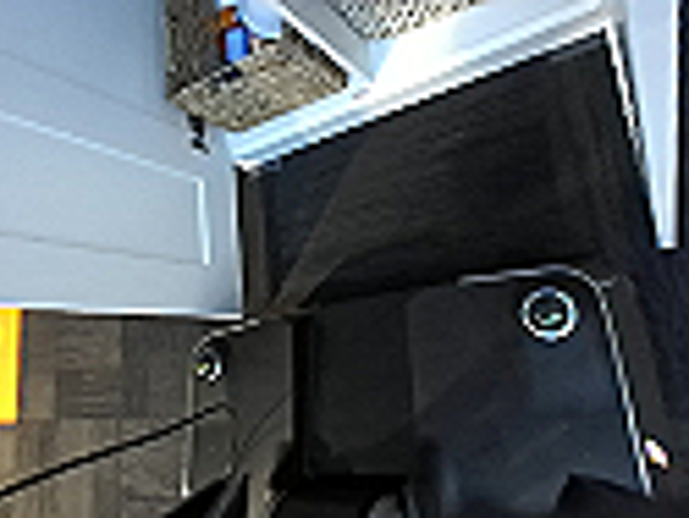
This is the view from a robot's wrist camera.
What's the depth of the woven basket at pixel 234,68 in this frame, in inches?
33.3 in.

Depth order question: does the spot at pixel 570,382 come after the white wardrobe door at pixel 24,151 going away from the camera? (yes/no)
No.

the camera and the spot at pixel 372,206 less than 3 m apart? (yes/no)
Yes.

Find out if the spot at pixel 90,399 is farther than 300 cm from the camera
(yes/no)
No.

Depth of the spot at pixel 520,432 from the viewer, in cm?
52.9 cm.

